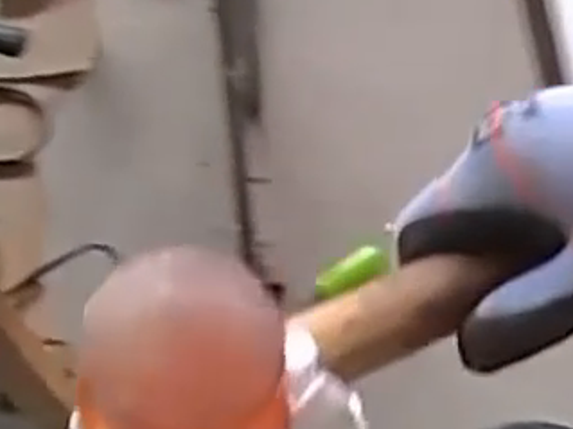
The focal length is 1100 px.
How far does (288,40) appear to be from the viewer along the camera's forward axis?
5.629 ft

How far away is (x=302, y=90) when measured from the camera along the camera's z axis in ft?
5.79

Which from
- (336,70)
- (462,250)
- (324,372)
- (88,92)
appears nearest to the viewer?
(324,372)

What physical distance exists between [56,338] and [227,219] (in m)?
0.33

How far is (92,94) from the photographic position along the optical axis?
1.45 meters

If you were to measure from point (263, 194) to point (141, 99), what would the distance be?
0.23m

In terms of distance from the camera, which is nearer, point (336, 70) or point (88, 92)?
point (88, 92)

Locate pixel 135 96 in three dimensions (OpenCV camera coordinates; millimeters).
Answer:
(-203, -160, 1482)

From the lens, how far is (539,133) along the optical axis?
37.3 centimetres

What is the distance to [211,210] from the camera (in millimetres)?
1383

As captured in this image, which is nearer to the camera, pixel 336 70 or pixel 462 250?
pixel 462 250

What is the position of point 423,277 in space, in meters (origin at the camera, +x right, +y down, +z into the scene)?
(0.047, 0.022, 0.389)

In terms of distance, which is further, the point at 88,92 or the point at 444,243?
the point at 88,92

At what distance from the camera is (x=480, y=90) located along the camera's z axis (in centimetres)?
184.0

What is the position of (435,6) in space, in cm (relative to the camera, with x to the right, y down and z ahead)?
(23.8, -33.4, 179.5)

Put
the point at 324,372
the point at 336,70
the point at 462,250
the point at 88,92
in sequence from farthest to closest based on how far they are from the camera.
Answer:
the point at 336,70 > the point at 88,92 > the point at 462,250 > the point at 324,372

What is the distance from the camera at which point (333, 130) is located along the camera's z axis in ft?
6.02

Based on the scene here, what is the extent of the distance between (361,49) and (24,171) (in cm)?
74.1

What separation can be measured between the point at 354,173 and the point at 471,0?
33.6 cm

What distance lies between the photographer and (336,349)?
364 millimetres

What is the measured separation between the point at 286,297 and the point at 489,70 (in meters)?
0.66

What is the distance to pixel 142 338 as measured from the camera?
0.31m

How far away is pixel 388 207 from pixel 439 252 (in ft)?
3.52
